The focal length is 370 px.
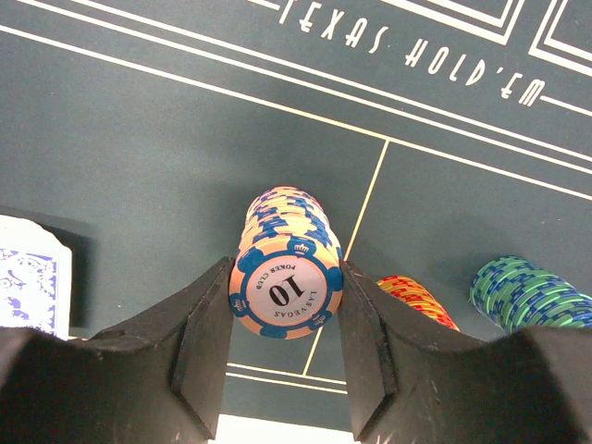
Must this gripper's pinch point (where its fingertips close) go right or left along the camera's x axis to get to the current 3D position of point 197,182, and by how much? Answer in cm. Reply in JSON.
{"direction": "left", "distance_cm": 4.5}

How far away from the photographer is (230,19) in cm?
15.6

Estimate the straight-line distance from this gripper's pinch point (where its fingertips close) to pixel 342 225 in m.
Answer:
0.055

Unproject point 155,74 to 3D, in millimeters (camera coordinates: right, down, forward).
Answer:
(-61, -65, 161)

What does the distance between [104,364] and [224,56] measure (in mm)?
147

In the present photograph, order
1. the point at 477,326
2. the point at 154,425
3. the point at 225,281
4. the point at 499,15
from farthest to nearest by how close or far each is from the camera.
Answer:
the point at 477,326 → the point at 499,15 → the point at 225,281 → the point at 154,425

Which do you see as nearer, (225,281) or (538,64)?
(225,281)

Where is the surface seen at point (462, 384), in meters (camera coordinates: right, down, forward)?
(0.022, 0.022, 0.048)

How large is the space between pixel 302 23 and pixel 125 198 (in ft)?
0.384

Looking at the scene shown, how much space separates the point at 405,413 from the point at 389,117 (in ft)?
0.467

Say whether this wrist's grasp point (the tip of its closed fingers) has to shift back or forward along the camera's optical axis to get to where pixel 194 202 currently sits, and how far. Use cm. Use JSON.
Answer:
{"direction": "forward", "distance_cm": 3.3}

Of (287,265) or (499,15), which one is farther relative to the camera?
(499,15)

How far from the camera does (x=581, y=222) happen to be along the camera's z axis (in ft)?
0.673

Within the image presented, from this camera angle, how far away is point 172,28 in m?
0.155

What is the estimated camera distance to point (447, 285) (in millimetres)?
212

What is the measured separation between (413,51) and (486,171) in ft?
0.239

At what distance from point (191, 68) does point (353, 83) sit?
74 millimetres

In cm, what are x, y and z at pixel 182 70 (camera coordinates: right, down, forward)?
(-5.0, -6.7, 16.1)

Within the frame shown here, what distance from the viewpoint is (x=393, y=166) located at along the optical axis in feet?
0.606

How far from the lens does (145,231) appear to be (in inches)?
7.30

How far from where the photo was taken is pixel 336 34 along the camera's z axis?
0.530 ft

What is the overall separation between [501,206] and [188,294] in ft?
0.573

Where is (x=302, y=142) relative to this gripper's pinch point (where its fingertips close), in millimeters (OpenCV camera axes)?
(7, -56, 27)

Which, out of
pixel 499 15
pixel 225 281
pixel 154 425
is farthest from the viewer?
pixel 499 15

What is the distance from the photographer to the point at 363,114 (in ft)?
0.572

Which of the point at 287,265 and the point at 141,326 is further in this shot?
the point at 287,265

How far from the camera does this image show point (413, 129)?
0.587 ft
